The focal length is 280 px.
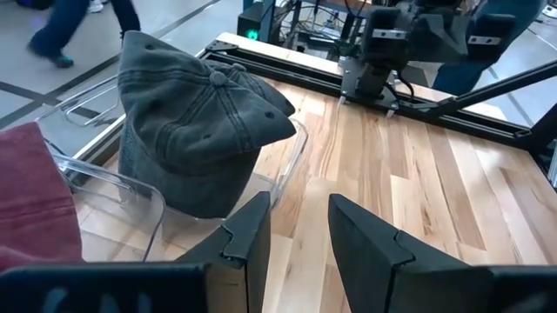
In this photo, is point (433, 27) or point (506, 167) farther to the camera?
point (506, 167)

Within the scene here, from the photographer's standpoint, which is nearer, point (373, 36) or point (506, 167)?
point (373, 36)

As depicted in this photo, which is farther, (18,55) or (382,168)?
(18,55)

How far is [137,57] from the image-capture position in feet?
0.89

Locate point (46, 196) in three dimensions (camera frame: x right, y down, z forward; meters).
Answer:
(-0.145, 0.023, 0.172)

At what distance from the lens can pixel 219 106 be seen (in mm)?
285

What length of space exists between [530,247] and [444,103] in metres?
0.32

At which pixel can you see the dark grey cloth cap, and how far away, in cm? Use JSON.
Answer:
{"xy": [191, 130], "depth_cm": 26.5}

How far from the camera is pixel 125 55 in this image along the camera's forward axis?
0.27 metres

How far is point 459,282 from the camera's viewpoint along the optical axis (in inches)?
1.61

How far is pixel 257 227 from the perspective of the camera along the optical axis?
0.07m

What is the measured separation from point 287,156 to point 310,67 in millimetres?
313

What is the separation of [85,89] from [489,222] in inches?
86.47

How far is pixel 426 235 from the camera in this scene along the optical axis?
0.40 m

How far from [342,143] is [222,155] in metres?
0.31

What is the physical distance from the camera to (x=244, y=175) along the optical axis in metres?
0.31

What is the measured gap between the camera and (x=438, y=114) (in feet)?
2.03

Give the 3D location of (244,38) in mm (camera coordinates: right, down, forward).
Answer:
(-99, -328, 764)
